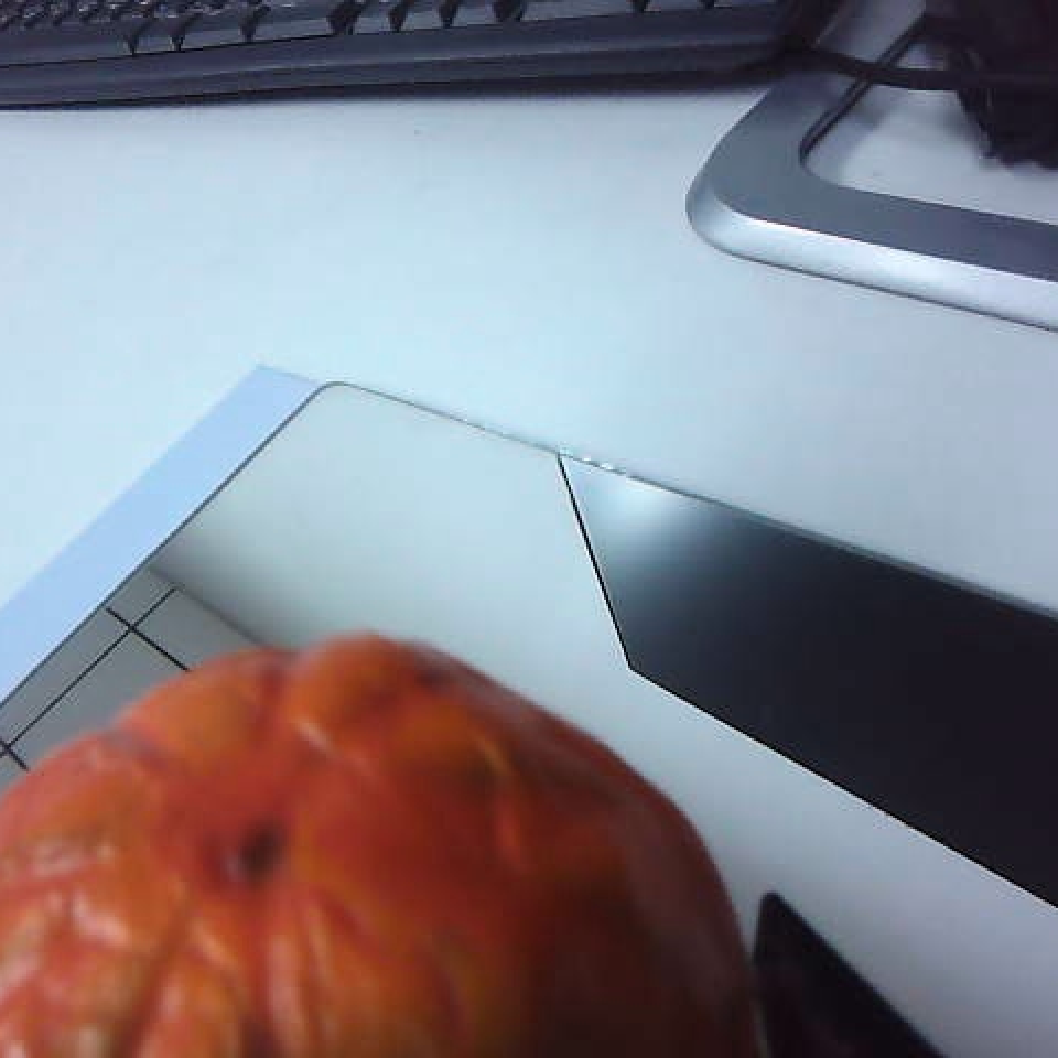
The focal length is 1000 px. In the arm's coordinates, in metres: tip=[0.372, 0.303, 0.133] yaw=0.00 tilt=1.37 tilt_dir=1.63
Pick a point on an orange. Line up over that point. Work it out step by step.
Orange: at (318, 882)
Where the gripper would land: (368, 915)
Gap right in the picture ~ 0.008 m, after correcting for the viewing angle (in raw pixels, the point is left of the landing spot)
Gap up in the picture ~ -0.012 m, after correcting for the viewing angle (in raw pixels, the point is above the landing spot)
Picture right, in the arm's axes = (cos(yaw), sin(yaw)) = (cos(0.00), sin(0.00)) = (1.000, 0.000)
Picture up, in the arm's axes = (-sin(yaw), cos(yaw)) = (0.000, 1.000)
Move = gap right * picture right + gap up * picture up = 0.008 * (1.000, 0.000) + (-0.012) * (0.000, 1.000) = (0.008, -0.012) m
Goal = tip + move = (0.372, 0.303) + (0.008, -0.012) = (0.380, 0.291) m
Length of the move = sqrt(0.008**2 + (-0.012)**2) = 0.014 m
Lined up to begin with (within 0.02 m)? 0.014 < 0.02, so yes
